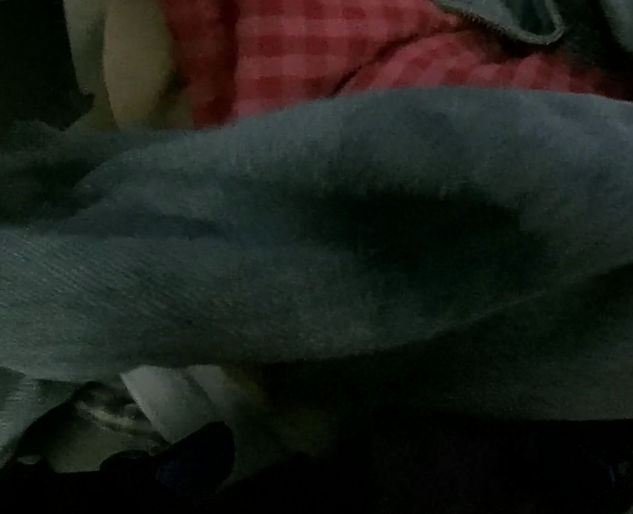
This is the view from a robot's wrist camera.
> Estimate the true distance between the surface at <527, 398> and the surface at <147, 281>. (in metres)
0.089 metres.
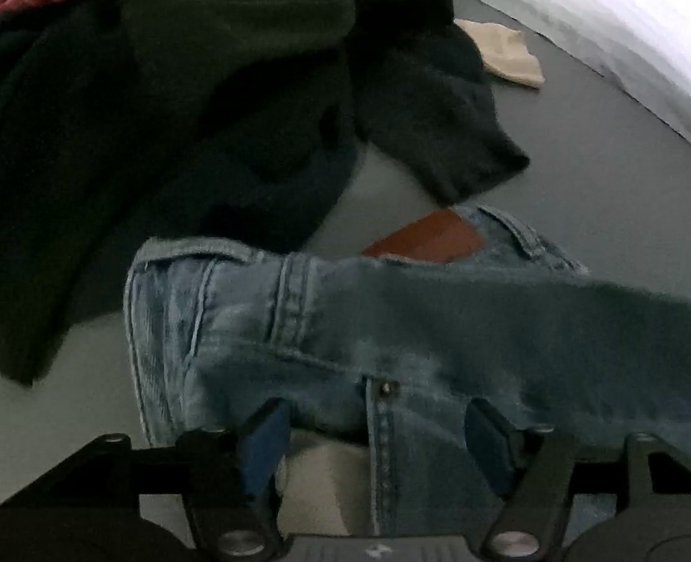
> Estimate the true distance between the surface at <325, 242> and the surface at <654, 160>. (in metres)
0.294 metres.
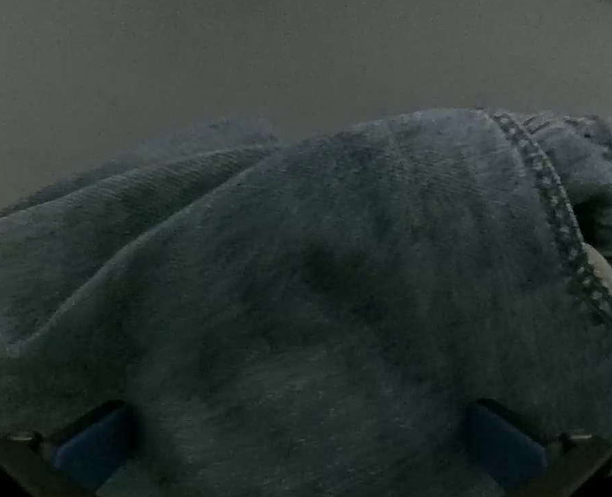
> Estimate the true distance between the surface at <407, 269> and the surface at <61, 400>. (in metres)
0.106 metres.
